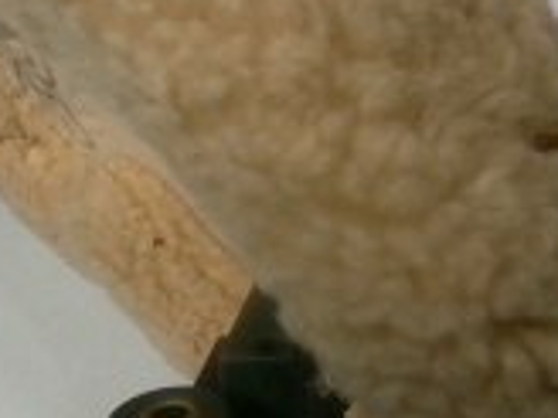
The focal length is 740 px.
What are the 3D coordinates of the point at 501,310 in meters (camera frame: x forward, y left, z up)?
(0.068, -0.021, -0.010)

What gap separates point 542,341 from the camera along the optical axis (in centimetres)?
6.9

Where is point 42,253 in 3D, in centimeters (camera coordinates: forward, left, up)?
(21.8, 6.4, -1.3)

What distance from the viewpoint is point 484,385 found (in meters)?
0.070

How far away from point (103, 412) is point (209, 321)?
5.3 centimetres

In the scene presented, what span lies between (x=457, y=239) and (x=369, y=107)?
14mm

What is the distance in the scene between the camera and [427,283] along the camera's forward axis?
0.068 m

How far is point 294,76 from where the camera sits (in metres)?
0.067

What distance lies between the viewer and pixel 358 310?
7.0cm

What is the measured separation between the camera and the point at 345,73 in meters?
0.066

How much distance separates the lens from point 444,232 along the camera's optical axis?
67mm

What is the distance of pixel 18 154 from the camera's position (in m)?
0.183

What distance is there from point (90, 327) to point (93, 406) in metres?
0.022

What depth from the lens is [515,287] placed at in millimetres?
67

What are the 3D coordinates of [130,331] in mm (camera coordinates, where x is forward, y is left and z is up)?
(194, 37, -31)
